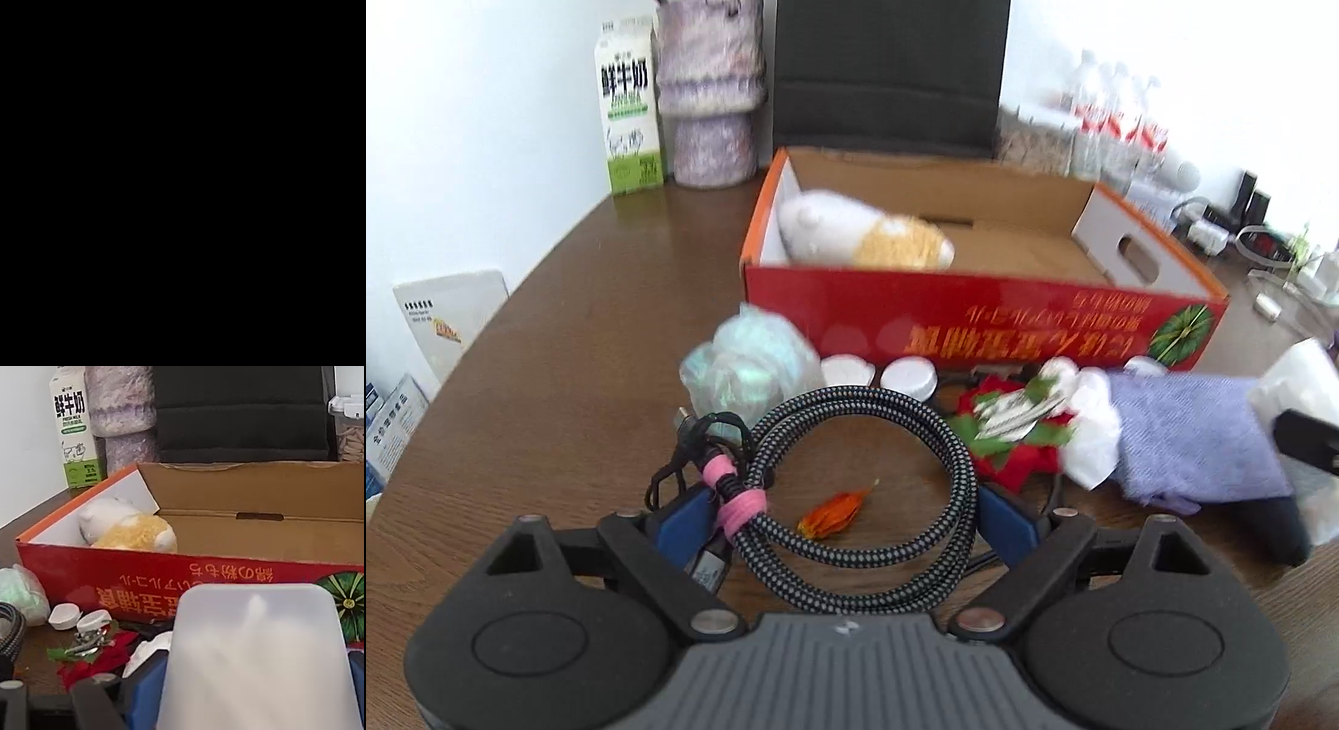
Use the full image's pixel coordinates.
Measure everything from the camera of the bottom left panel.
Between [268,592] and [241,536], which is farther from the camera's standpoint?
[241,536]

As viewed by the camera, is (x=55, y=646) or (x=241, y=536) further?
(x=241, y=536)

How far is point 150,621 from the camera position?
33.8cm

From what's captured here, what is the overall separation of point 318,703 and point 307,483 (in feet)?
1.309

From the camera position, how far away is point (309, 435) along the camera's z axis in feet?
1.755

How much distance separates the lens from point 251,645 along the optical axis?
0.114 m

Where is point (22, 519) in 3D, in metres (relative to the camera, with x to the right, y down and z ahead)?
(-0.264, -0.047, 0.667)

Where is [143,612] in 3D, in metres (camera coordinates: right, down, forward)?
(-0.032, 0.051, 0.339)

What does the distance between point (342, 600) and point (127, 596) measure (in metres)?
0.167

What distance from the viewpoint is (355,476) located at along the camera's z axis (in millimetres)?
436

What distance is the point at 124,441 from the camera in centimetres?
68.1

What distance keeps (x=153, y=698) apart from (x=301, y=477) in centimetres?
40.1

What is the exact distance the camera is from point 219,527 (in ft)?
1.663

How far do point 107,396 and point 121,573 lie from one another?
1.351 ft

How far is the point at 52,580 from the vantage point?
0.366 meters

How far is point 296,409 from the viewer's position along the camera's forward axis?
52.8cm

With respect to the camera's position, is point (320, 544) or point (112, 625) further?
point (320, 544)
